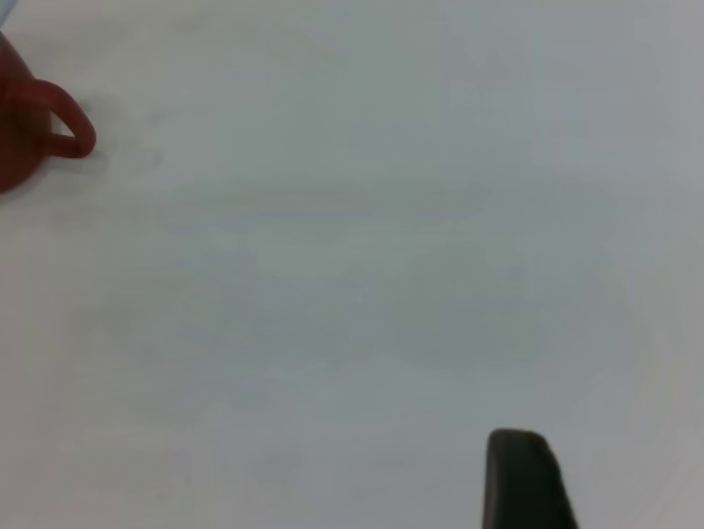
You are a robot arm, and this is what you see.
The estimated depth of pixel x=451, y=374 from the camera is 20 in.
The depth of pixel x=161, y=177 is 23 in.
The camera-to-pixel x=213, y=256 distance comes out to 22 in.
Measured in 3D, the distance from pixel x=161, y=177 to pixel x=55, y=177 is 3 in.
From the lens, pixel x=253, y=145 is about 23 in away.
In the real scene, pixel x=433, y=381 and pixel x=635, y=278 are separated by 6 in, point to point.
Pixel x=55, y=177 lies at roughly 23 in from the camera.
